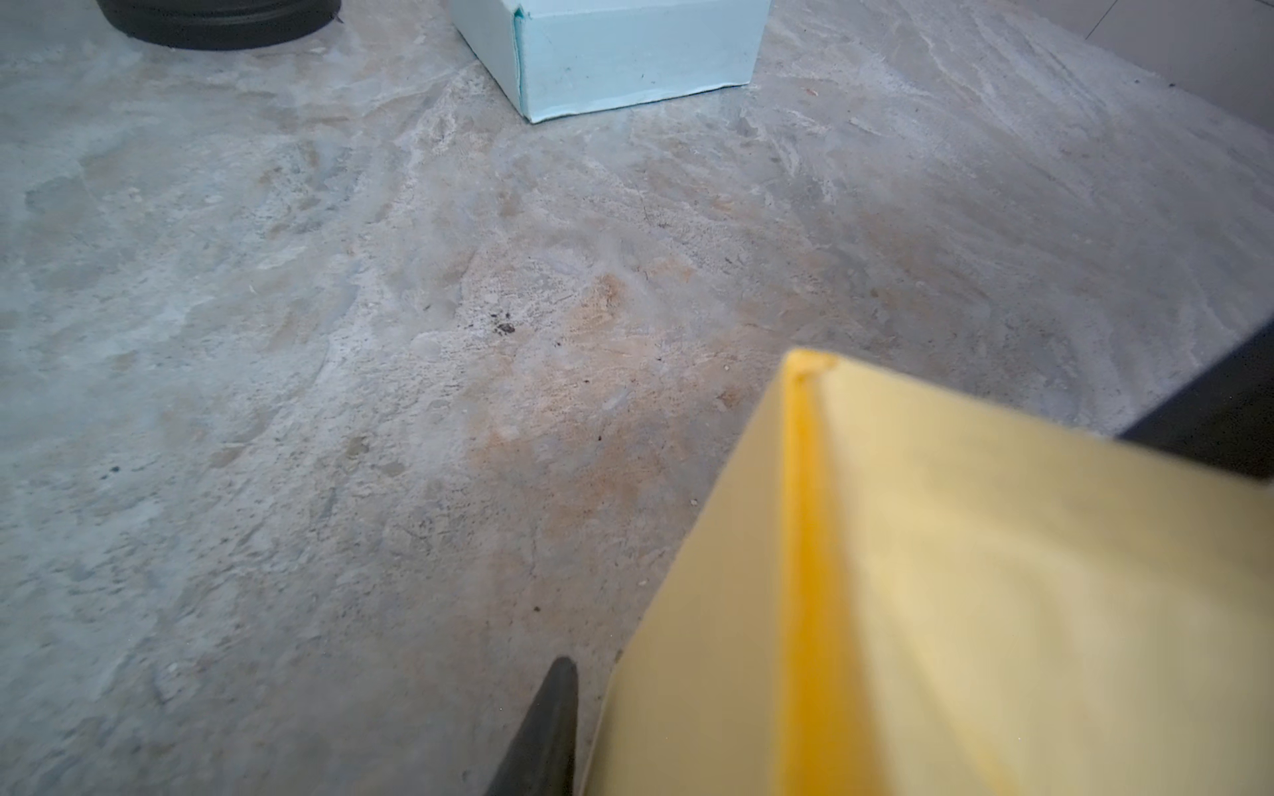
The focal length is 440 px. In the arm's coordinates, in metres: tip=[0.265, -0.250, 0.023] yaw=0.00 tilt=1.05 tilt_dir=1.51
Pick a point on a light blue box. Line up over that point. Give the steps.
Light blue box: at (572, 56)
Going straight down, the gripper lands at: (603, 689)
Error right in the picture ≈ -0.018 m
Error up in the picture ≈ 0.251 m
Picture right, in the arm's axes = (cos(yaw), sin(yaw)) = (cos(0.00), sin(0.00)) = (1.000, 0.000)
Picture up, in the arm's axes = (-sin(yaw), cos(yaw)) = (0.000, 1.000)
Move = error right · picture right + error up · picture up = -0.018 · (1.000, 0.000) + 0.251 · (0.000, 1.000) = (-0.018, 0.251) m
Goal = tip + move = (0.265, -0.250) + (-0.018, 0.251) = (0.247, 0.001) m
Length of the move = √((-0.018)² + 0.251²) = 0.252 m
Lined up already (within 0.02 m)? 0.252 ≥ 0.02, so no
